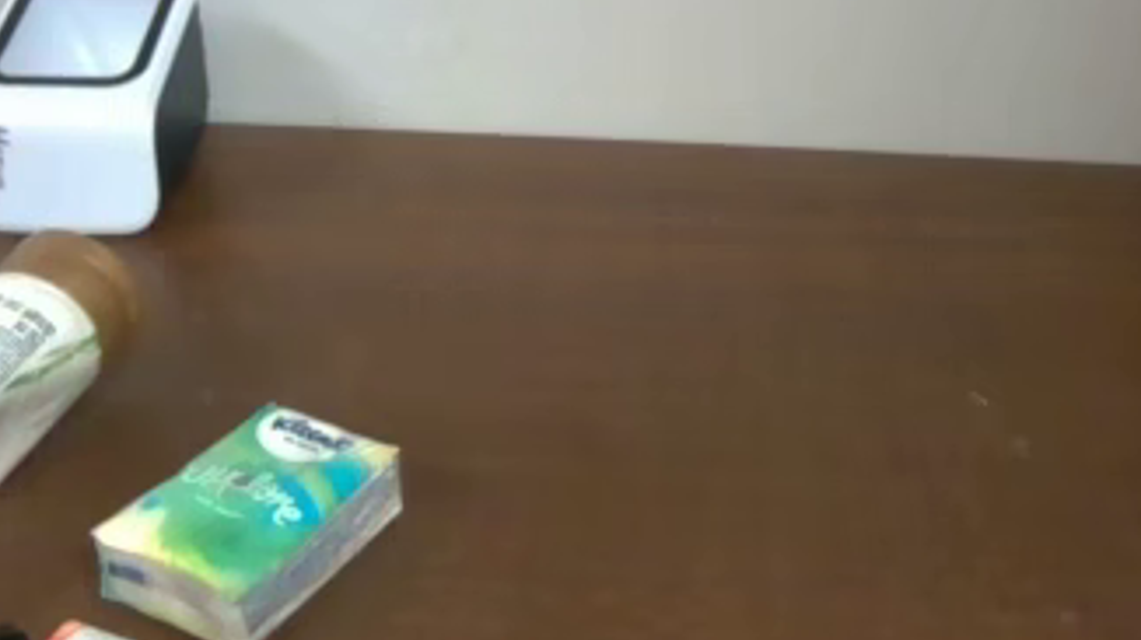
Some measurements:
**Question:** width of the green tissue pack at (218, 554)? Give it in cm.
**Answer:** approx. 5.2 centimetres

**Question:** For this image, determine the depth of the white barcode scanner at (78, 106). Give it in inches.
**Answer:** approx. 19.3 inches

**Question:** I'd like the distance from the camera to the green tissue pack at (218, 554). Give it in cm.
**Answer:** approx. 30.4 centimetres

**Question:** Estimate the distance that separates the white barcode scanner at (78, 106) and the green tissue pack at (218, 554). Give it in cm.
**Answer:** approx. 26.8 centimetres

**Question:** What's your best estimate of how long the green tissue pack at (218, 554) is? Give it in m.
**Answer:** approx. 0.074 metres

